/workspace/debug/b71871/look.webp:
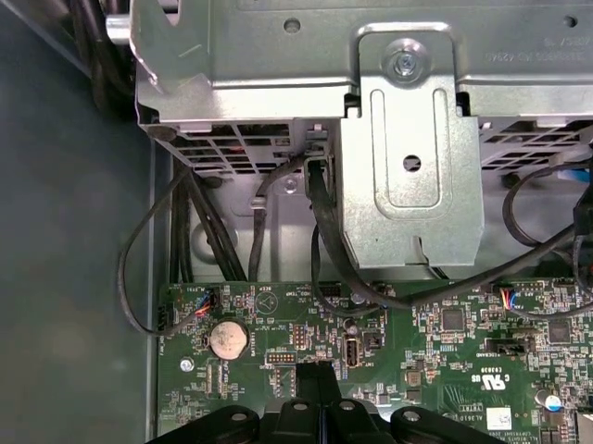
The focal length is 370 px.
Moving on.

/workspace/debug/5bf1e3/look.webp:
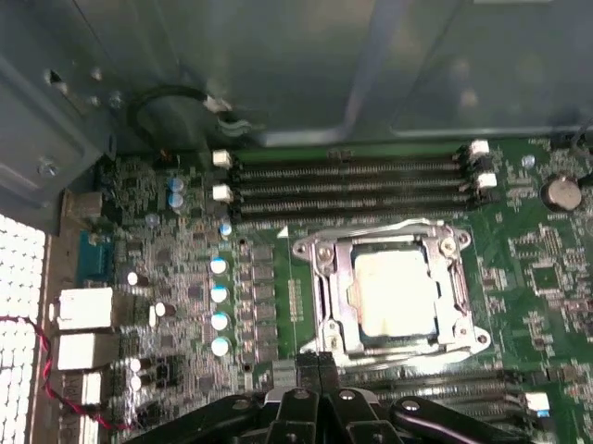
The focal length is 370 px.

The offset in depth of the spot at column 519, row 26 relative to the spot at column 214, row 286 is -5.4 centimeters.
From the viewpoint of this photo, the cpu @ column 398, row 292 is 19.3 centimeters away.
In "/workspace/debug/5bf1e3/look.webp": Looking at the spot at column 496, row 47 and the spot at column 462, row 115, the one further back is the spot at column 462, row 115.
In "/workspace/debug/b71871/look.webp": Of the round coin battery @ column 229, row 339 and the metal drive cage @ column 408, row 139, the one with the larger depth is the round coin battery.
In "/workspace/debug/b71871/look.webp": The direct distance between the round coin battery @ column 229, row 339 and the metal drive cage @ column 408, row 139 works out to 13.6 centimeters.
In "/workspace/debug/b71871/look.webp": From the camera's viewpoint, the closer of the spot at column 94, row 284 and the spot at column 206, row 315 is the spot at column 94, row 284.
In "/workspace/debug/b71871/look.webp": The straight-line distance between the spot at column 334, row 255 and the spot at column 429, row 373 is 11.0 centimeters.
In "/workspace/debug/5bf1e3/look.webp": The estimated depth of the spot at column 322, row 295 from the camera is 19.6 centimeters.
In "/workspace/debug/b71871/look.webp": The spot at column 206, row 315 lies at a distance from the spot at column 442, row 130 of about 15.1 centimeters.
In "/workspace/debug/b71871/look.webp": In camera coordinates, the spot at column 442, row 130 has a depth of 12.7 centimeters.
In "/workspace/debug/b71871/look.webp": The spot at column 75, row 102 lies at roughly 13.7 centimeters from the camera.
